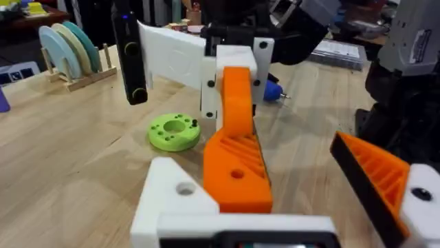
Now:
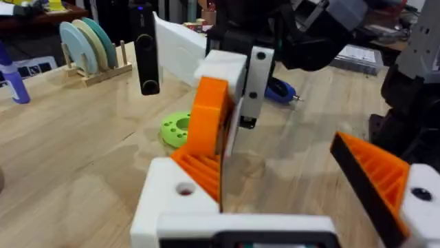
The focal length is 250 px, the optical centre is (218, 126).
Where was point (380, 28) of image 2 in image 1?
[363, 24]
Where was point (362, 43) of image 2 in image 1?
[346, 38]
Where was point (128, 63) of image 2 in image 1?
[113, 66]
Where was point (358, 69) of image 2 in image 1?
[343, 65]
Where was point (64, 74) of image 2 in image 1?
[46, 79]
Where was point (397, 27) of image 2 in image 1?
[379, 22]
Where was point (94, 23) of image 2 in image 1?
[75, 27]
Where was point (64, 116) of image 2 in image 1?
[47, 124]
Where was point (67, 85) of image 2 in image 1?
[49, 91]
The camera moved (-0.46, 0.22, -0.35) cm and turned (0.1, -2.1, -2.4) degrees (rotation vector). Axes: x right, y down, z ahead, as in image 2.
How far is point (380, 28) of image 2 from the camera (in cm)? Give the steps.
Match in image 1: (363, 24)
Lens distortion: small
Without the rotation = (363, 24) rotated by (-0.1, 2.1, 2.4) degrees = (380, 29)
Shift in y = 29 - 28 = 1 px, too small to triangulate
Depth: about 150.0 cm
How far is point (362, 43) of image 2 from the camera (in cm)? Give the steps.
Match in image 1: (346, 38)
Lens distortion: small
Without the rotation = (346, 38) rotated by (-0.1, 2.1, 2.4) degrees = (361, 42)
Shift in x = 361 - 362 = -1 px, too small to triangulate
Depth: about 144.2 cm
